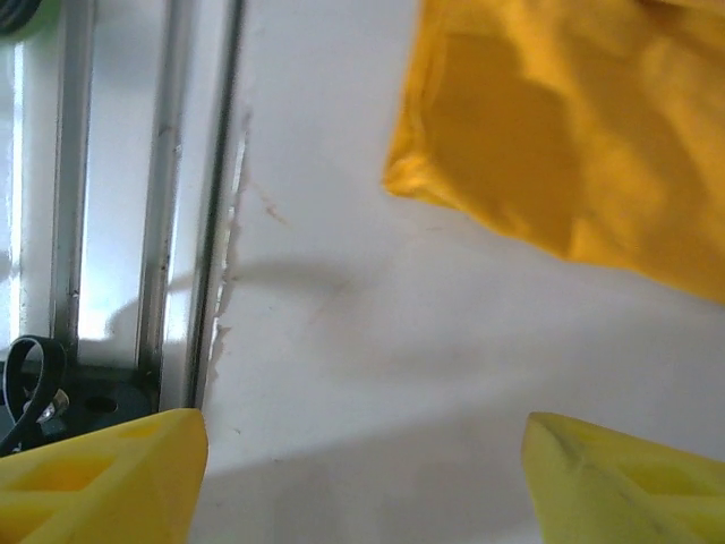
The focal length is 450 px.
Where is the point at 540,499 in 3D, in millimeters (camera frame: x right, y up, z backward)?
(36, -45, -87)

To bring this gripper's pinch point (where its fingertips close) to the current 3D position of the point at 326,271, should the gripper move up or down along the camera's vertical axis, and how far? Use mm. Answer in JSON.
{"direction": "up", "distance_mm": 34}

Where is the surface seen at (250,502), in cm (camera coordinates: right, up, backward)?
(-4.8, -10.0, -19.2)

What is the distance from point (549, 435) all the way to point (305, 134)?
121 mm

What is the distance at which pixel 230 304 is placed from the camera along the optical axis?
0.168 meters

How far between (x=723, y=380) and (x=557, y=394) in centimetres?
8.7

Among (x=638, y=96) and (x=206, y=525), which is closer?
(x=638, y=96)

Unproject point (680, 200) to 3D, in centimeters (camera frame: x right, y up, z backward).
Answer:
(13.1, 3.0, -18.1)

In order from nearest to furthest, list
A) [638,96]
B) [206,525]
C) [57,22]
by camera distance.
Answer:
[57,22], [638,96], [206,525]

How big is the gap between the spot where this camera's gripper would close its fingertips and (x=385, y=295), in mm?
86

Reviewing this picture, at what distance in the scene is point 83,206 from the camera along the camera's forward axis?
0.149 meters

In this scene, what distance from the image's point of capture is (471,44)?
15.4 cm

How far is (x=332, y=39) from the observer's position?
149mm

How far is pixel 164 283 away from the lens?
160 millimetres

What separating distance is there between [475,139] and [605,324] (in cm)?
10.4

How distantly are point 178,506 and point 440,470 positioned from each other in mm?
147

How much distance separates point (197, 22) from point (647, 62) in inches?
6.32

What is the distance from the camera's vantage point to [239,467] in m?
0.187

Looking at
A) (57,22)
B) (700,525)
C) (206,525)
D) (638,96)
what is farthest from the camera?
(206,525)

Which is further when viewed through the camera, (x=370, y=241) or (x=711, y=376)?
(x=711, y=376)

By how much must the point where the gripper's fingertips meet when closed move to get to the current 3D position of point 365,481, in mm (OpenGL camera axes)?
(1, -60, -104)

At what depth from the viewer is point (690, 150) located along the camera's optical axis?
177 mm

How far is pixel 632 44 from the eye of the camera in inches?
6.34

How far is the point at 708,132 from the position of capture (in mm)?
176

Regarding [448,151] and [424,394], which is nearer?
[448,151]

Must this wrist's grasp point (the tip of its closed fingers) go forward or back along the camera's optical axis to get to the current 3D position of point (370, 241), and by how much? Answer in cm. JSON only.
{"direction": "forward", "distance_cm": 7.6}

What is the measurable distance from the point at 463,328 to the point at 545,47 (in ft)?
0.358
